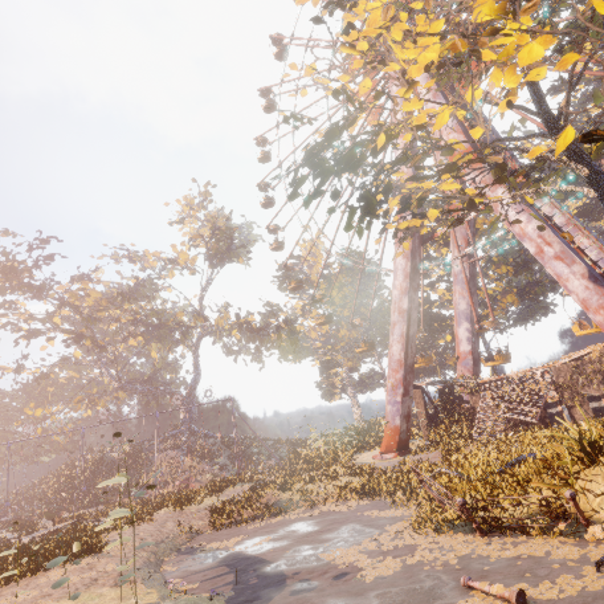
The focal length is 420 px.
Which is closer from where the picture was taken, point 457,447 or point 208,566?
point 208,566

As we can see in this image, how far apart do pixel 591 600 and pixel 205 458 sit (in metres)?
37.6

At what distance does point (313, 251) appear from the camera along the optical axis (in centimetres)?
7368

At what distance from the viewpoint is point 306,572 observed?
900cm

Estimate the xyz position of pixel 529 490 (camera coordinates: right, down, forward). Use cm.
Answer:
(493, 410, 941)

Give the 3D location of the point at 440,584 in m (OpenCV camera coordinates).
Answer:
(2.26, 4.64, 7.11)

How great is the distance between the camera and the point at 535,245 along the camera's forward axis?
20487 millimetres

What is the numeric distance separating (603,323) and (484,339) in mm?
22613

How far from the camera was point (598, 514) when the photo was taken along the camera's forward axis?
795 centimetres

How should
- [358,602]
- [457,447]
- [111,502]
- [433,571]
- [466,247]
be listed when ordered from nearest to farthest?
[358,602] → [433,571] → [457,447] → [466,247] → [111,502]

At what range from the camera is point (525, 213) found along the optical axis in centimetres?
2109

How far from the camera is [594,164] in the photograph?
1059 cm

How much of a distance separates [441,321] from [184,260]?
99.1 ft

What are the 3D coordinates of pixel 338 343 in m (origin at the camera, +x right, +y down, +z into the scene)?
(5.13, 5.94, 61.02)

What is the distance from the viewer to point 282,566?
9.79m

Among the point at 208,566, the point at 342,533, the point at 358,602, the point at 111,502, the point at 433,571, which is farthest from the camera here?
the point at 111,502

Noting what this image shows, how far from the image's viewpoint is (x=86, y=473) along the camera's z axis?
38222mm

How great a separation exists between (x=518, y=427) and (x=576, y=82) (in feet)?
58.7

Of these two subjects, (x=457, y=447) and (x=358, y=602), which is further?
(x=457, y=447)

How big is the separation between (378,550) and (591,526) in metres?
4.21

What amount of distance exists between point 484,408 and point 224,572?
58.6 ft

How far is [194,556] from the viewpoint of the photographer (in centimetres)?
1232

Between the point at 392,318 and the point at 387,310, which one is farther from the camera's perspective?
the point at 387,310
